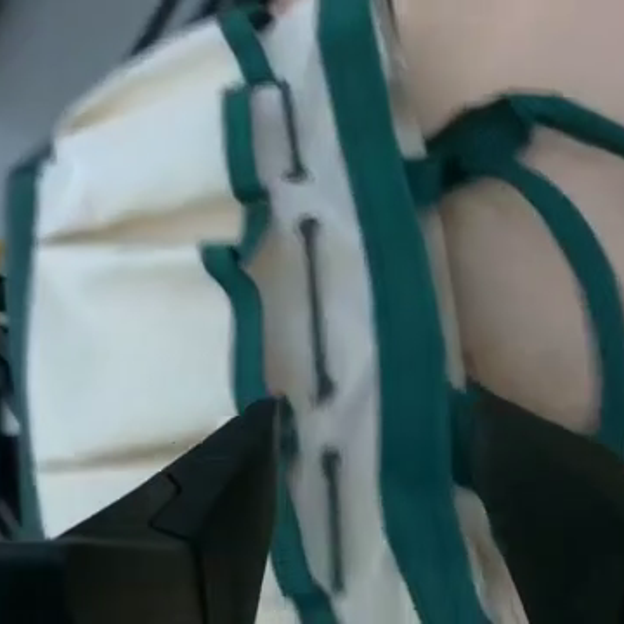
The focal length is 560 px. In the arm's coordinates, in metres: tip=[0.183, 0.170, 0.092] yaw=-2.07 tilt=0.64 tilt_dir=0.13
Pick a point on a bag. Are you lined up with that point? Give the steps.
Bag: at (231, 279)
Spot straight below the gripper: (422, 413)
Offset right in the picture ≈ -0.050 m
Offset up in the picture ≈ 0.038 m
Picture right, in the arm's axes = (cos(yaw), sin(yaw)) = (cos(-2.07), sin(-2.07)) = (-0.479, -0.878)
Picture up, in the arm's axes = (-sin(yaw), cos(yaw)) = (0.878, -0.479)
Move = offset right · picture right + offset up · picture up = -0.050 · (-0.479, -0.878) + 0.038 · (0.878, -0.479) = (0.057, 0.026) m
Target = tip + move = (0.183, 0.170) + (0.057, 0.026) = (0.240, 0.196) m
Distance to move = √(0.057² + 0.026²) = 0.063 m
Lined up (within 0.02 m)? 0.063 ≥ 0.02, so no
